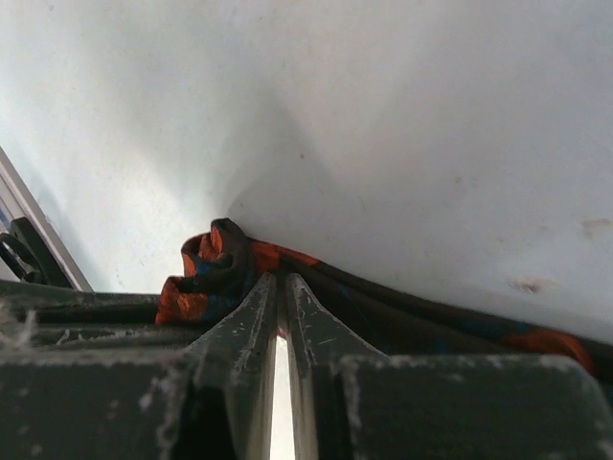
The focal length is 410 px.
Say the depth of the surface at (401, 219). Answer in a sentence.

Measured from the camera, the surface at (401, 219) is 12.2 cm away.

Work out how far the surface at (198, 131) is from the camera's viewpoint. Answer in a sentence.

In camera coordinates, the surface at (198, 131) has a depth of 16.1 cm.

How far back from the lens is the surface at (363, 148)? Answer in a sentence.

The z-distance from the camera to the surface at (363, 148) is 12.1 cm.

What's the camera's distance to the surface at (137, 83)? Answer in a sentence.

From the viewpoint of this photo, the surface at (137, 83) is 17.3 cm away.

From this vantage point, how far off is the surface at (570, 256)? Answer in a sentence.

Measured from the camera, the surface at (570, 256) is 10.0 cm away.

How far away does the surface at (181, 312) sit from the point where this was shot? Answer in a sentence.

In camera coordinates, the surface at (181, 312) has a depth of 11.6 cm.

